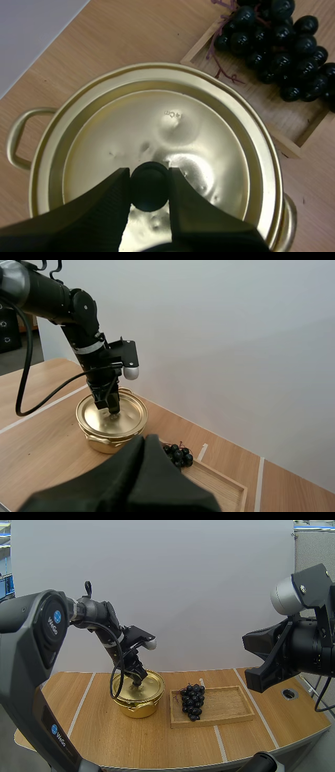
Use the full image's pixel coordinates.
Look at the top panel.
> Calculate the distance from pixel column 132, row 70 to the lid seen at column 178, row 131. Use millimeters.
It comes to 55 millimeters.
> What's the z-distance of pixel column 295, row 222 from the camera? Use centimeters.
Pixel column 295, row 222 sits about 13.3 centimeters away.
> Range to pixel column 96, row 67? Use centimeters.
I'd say 25.0 centimeters.
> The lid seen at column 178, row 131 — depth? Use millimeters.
The camera is 152 millimeters from the lid seen at column 178, row 131.
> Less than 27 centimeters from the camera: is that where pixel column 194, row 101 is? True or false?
true
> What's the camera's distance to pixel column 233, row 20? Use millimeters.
I'd estimate 199 millimeters.
